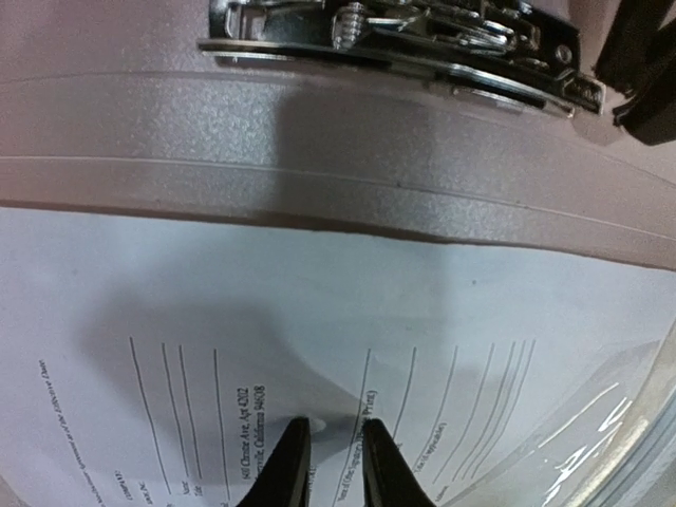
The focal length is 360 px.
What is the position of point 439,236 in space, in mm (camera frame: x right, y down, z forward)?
(26, -3, 88)

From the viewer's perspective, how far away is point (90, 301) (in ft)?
0.269

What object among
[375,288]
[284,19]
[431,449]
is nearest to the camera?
[284,19]

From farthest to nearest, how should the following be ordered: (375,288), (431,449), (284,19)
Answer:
1. (431,449)
2. (375,288)
3. (284,19)

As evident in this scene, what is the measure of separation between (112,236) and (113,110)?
0.101 ft

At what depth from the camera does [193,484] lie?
10.6 cm

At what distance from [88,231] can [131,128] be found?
0.095 ft

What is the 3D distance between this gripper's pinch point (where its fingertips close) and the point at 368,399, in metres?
0.014

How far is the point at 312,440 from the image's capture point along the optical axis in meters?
0.102

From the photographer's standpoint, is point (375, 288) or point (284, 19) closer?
point (284, 19)

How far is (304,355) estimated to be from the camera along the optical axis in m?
0.093

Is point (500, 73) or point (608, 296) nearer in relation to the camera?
point (500, 73)

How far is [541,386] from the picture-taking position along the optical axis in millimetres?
109

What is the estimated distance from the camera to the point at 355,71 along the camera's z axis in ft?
0.242

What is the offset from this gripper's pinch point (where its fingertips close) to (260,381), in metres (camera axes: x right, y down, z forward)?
(-0.021, -0.016, 0.001)

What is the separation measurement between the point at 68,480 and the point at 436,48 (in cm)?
19.9

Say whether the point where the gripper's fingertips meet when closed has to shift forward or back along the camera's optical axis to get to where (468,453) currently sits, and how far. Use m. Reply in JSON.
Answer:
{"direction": "forward", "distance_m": 0.022}

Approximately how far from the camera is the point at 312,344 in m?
0.092

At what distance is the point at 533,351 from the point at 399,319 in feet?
0.169

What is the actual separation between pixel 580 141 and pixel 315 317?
9.0cm

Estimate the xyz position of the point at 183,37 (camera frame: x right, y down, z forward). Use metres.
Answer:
(-0.034, -0.048, 0.067)

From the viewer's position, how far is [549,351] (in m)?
0.104

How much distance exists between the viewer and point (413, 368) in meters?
0.098

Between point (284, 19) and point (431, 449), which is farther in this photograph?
point (431, 449)

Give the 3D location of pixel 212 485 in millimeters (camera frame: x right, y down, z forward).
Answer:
(-45, 87, 107)

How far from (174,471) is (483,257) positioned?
0.125 m

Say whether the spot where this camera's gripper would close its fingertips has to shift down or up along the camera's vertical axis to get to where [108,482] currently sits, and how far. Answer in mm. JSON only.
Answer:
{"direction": "down", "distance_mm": 40}
